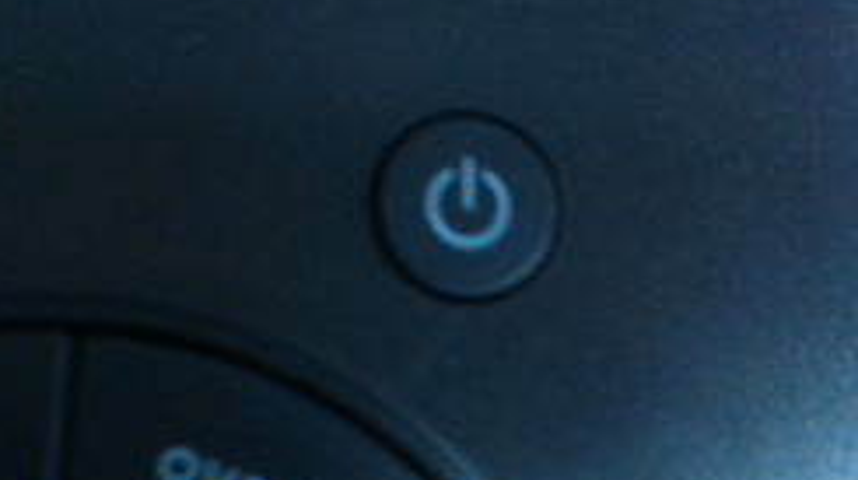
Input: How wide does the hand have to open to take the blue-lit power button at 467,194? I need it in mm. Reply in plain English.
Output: The blue-lit power button at 467,194 is approximately 12 mm in width.
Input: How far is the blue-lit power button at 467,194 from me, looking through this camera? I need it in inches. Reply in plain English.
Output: In camera coordinates, the blue-lit power button at 467,194 has a depth of 3 in.
